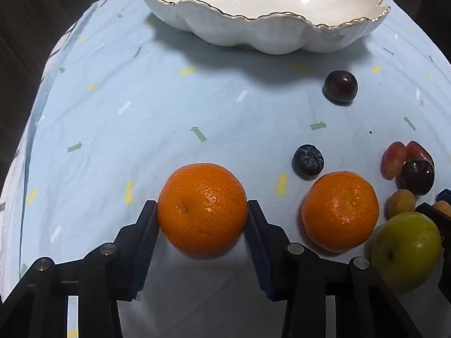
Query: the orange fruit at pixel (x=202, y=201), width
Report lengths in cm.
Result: roughly 4.4 cm
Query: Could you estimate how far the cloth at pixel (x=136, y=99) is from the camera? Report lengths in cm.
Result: Roughly 18.2 cm.
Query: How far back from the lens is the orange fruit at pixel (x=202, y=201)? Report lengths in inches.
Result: I'd estimate 4.0 in.
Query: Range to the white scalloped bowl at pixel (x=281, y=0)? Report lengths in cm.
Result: 24.2 cm or so.
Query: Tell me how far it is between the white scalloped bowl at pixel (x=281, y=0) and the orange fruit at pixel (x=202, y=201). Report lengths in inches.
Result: Roughly 11.0 in.
